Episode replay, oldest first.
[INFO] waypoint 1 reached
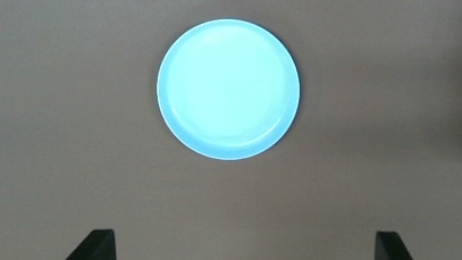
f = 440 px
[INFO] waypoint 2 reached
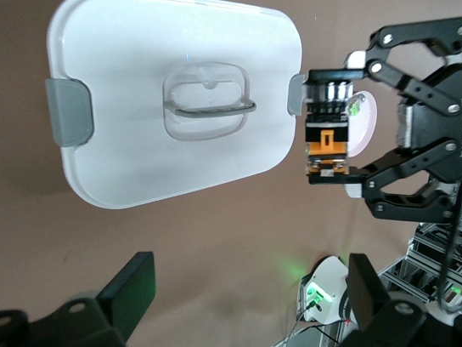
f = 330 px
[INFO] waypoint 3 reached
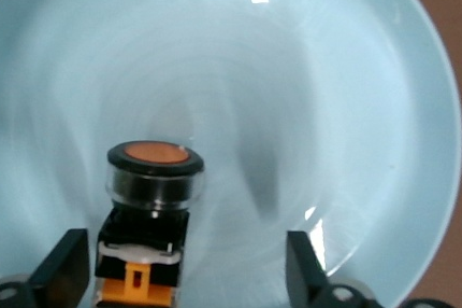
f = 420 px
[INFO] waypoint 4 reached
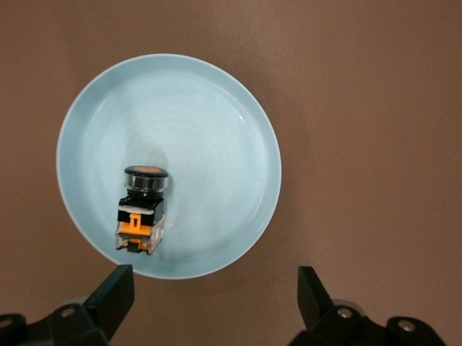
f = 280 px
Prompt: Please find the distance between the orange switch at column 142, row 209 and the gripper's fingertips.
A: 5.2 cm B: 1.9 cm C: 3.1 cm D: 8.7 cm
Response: D

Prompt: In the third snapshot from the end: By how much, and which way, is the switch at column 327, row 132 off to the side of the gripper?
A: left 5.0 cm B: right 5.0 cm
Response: B

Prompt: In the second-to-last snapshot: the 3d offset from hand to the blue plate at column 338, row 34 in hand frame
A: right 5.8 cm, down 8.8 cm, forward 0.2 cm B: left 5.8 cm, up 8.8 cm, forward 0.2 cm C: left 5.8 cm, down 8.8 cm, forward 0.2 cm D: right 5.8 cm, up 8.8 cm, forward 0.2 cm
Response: D

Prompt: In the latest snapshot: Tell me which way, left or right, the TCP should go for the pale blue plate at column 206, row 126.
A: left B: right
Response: A

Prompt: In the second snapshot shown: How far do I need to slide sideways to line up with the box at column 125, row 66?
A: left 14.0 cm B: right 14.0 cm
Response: A

